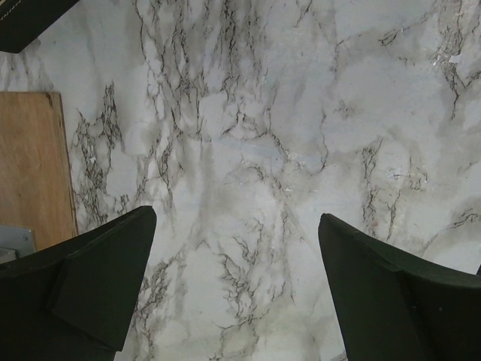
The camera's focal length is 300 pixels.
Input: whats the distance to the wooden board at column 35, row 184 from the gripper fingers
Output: My estimate: 32.2 cm.
